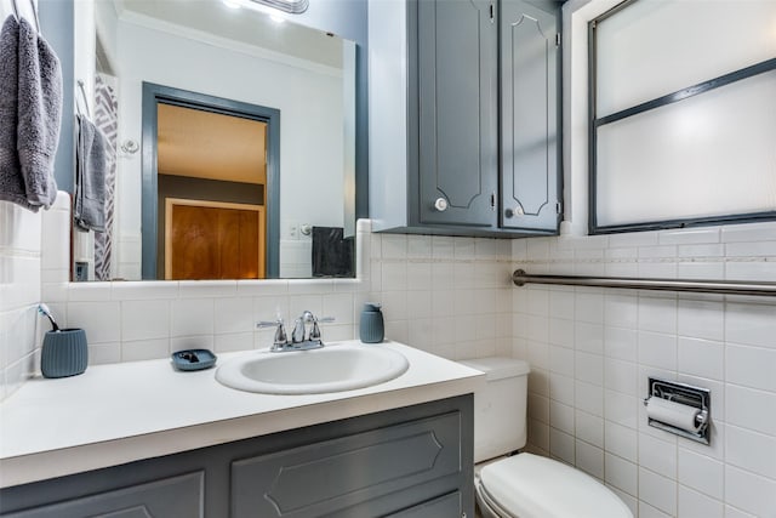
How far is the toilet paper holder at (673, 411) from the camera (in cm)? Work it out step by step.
Edges: (644, 404), (711, 418)
Real size ~ 21.1 cm
Size in pixels = sqrt((711 - 644)**2 + (418 - 404)**2) = 68 px
Focal length ~ 370 px
Distance from the camera = focal length * real size / size in pixels = 370 * 21.1 / 68 = 114.8 cm
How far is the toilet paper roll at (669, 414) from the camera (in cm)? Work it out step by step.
Edges: (645, 406), (696, 420)
Real size ~ 16.4 cm
Size in pixels = sqrt((696 - 645)**2 + (420 - 406)**2) = 53 px
Distance from the camera = focal length * real size / size in pixels = 370 * 16.4 / 53 = 114.5 cm
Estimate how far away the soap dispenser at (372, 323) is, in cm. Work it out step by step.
Edges: (371, 303), (371, 343)
Real size ~ 14.4 cm
Size in pixels = 343 - 303 = 40 px
Distance from the camera = focal length * real size / size in pixels = 370 * 14.4 / 40 = 133.2 cm
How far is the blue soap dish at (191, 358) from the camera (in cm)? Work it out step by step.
Edges: (171, 361), (216, 358)
Real size ~ 12.3 cm
Size in pixels = sqrt((216 - 171)**2 + (361 - 358)**2) = 45 px
Distance from the camera = focal length * real size / size in pixels = 370 * 12.3 / 45 = 101.1 cm
